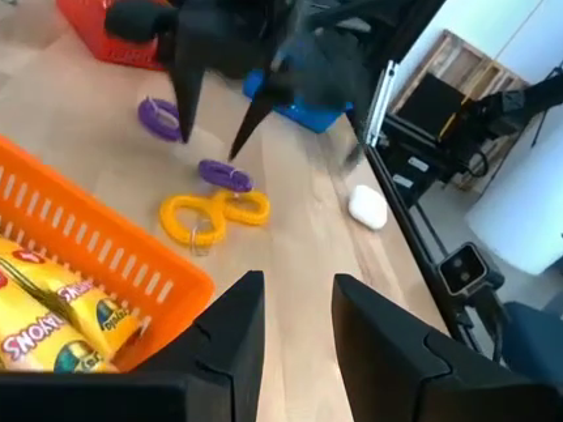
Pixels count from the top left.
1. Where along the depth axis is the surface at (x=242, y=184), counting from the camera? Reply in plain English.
Depth: 0.388 m.
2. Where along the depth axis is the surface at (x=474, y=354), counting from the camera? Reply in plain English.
Depth: 0.067 m.
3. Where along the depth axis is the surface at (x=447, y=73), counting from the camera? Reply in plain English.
Depth: 3.224 m.
